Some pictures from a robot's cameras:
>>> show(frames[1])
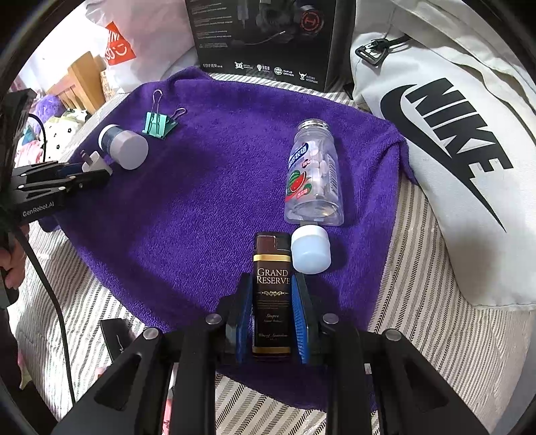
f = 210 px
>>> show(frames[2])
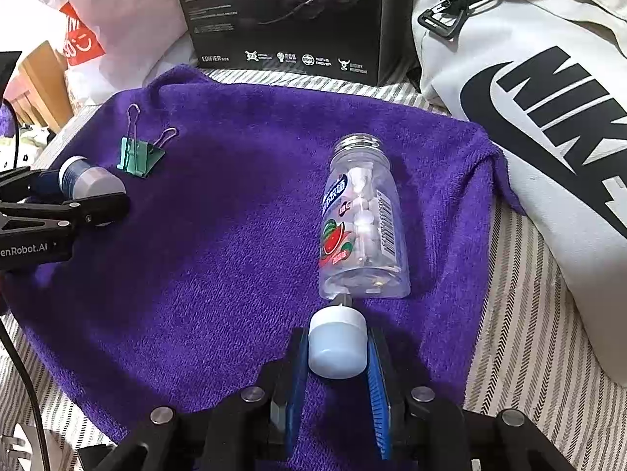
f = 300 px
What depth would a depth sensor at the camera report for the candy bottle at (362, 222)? 112 mm, roughly.
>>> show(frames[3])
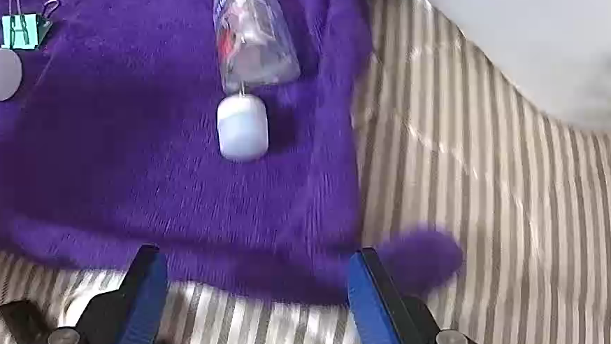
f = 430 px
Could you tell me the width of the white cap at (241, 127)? Close to 23 mm.
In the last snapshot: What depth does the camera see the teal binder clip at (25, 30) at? I'd estimate 275 mm.
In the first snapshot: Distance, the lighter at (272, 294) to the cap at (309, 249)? Just about 33 mm.
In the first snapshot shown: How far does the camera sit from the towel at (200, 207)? The towel at (200, 207) sits about 149 mm away.
